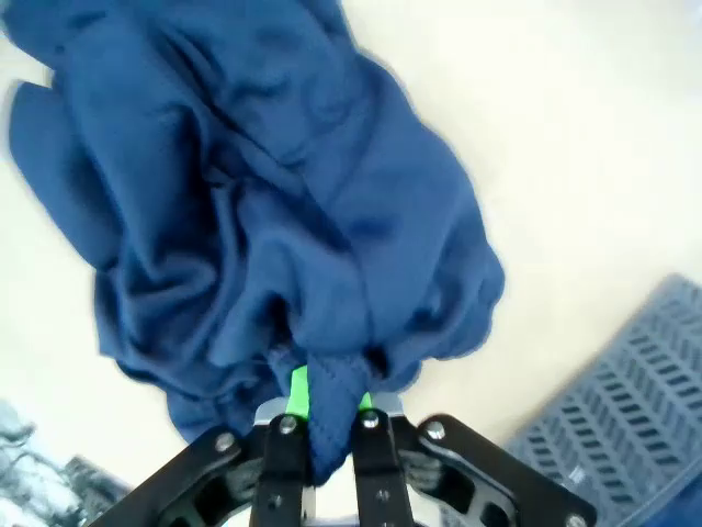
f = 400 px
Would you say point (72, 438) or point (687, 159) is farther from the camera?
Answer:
Point (72, 438).
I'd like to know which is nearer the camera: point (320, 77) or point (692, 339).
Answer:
Point (320, 77).
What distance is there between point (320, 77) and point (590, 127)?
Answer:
15.2 cm.
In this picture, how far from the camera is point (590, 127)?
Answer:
18.5 cm.
